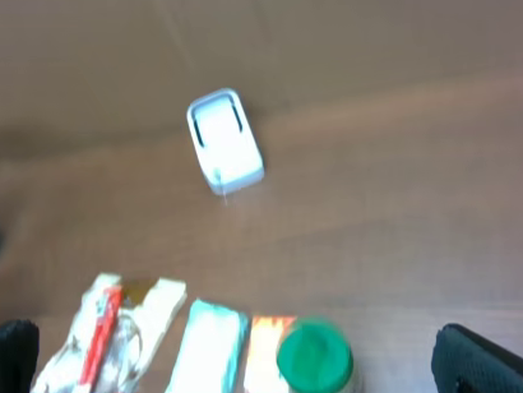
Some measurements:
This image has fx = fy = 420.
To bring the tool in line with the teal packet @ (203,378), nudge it left.
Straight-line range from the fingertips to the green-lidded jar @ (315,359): 292 mm.
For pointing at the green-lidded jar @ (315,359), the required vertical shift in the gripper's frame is down.
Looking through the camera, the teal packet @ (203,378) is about 444 mm away.
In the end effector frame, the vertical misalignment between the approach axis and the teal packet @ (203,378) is 297 mm down.
